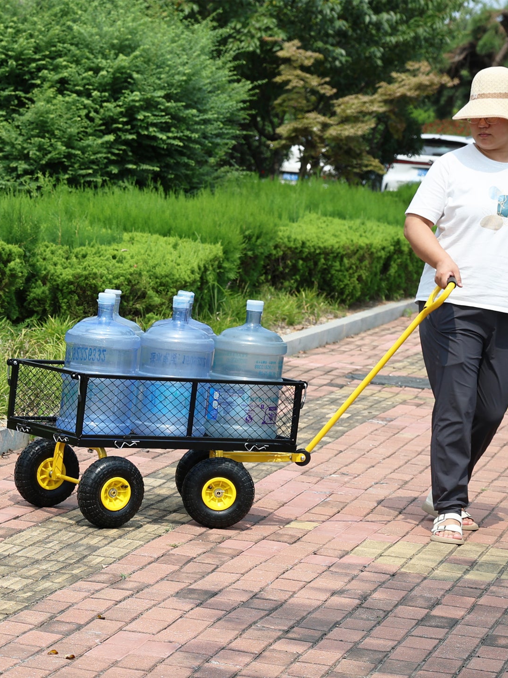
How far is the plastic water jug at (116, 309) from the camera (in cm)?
842.7
